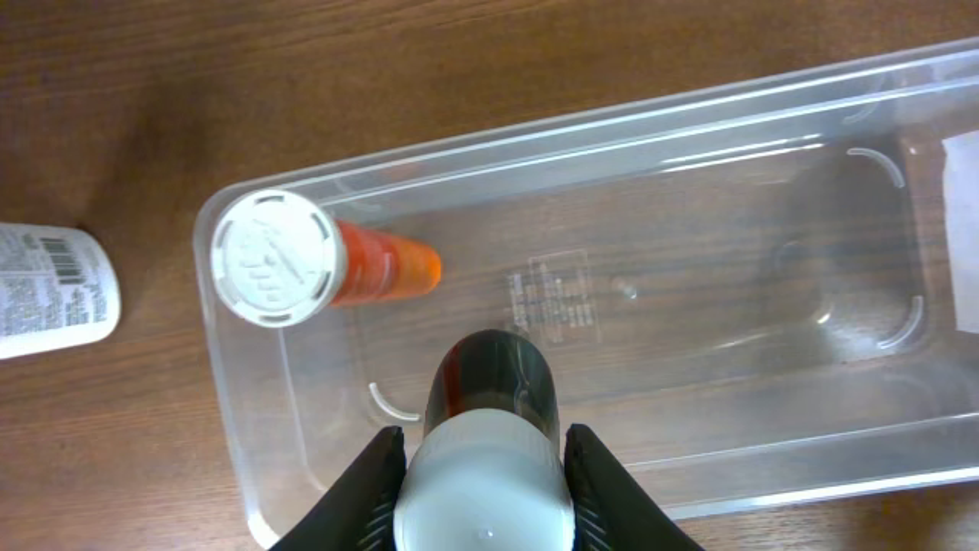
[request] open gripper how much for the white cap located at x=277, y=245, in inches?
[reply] Roughly 1.3 in.
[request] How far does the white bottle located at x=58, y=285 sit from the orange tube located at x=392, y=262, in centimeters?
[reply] Roughly 18.7 cm.
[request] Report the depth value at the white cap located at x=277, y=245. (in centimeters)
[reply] Roughly 12.3 cm.
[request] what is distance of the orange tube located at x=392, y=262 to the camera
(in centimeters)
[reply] Roughly 17.3 cm.
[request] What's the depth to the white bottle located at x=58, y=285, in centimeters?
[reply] Roughly 23.8 cm.
